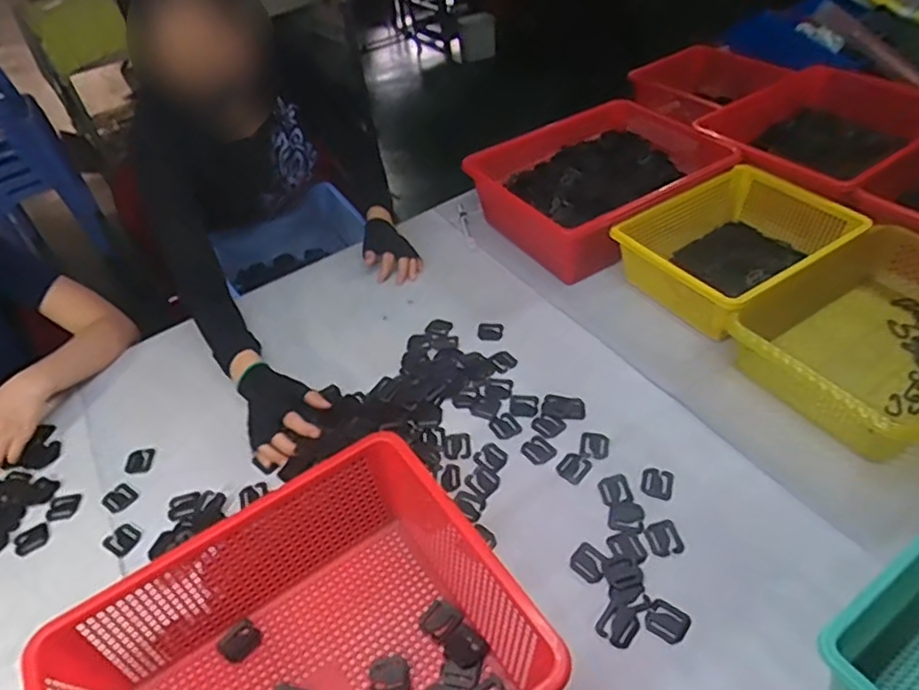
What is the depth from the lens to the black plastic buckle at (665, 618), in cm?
62.7
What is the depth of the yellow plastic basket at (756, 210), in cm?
96.8
